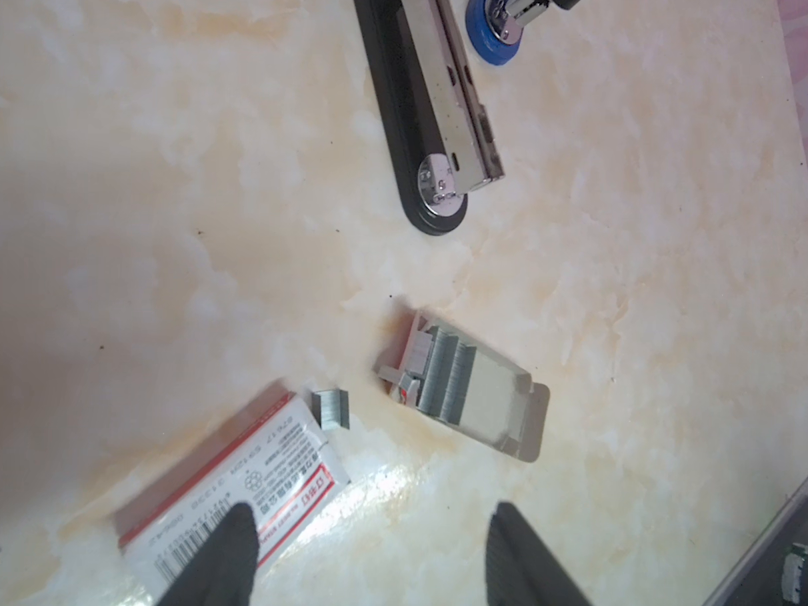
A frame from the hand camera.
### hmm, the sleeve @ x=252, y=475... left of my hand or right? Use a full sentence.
To reach the sleeve @ x=252, y=475, the hand has to go left.

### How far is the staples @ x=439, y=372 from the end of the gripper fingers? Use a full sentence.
The staples @ x=439, y=372 lie roughly 5 in from the fingertips.

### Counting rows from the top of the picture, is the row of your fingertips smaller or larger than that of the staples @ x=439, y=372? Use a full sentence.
The row number is larger for the fingertips.

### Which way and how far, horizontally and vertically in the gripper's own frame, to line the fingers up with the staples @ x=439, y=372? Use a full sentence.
The alignment correction needed for the staples @ x=439, y=372 in the gripper's own frame is 1 in to the right and 2 in down.

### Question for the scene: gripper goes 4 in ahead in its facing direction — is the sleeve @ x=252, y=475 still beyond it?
no

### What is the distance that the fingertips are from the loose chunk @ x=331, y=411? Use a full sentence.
From the end effector fingertips to the loose chunk @ x=331, y=411 it is 4 in.

